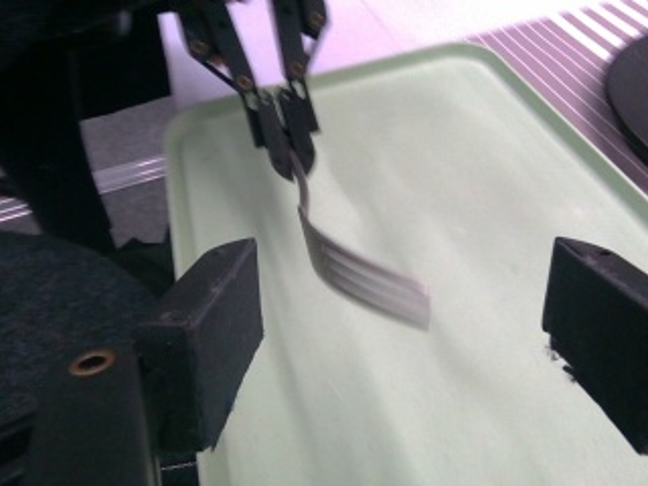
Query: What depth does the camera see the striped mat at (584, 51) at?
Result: 0.351 meters
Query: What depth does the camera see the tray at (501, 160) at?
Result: 0.284 meters
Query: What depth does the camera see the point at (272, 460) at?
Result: 0.194 meters
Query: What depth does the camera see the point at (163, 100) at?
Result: 1.359 meters
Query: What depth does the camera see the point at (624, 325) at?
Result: 0.073 meters
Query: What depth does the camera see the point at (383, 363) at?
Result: 0.213 meters
